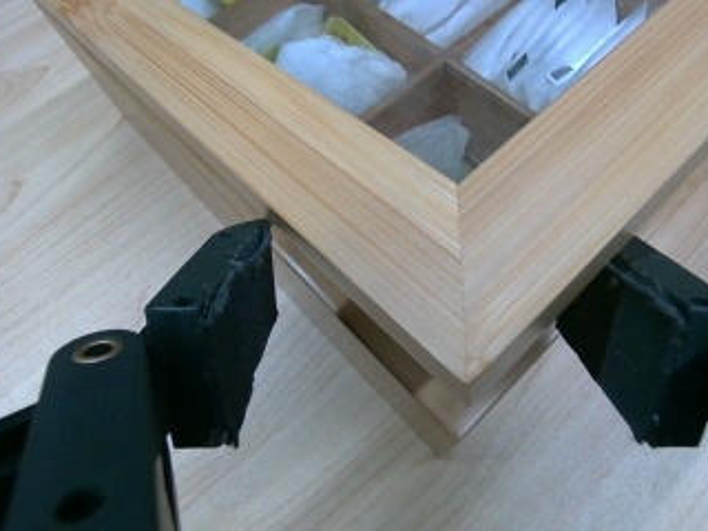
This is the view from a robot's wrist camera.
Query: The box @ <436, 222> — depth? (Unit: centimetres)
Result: approx. 8 cm
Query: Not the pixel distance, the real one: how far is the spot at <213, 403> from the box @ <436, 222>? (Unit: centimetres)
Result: approx. 5 cm
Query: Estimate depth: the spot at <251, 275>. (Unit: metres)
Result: approx. 0.09 m
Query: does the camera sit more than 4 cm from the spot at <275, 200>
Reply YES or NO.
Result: YES
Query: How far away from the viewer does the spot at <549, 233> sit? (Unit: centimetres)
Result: approx. 8 cm
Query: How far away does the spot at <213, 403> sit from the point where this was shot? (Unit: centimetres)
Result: approx. 8 cm
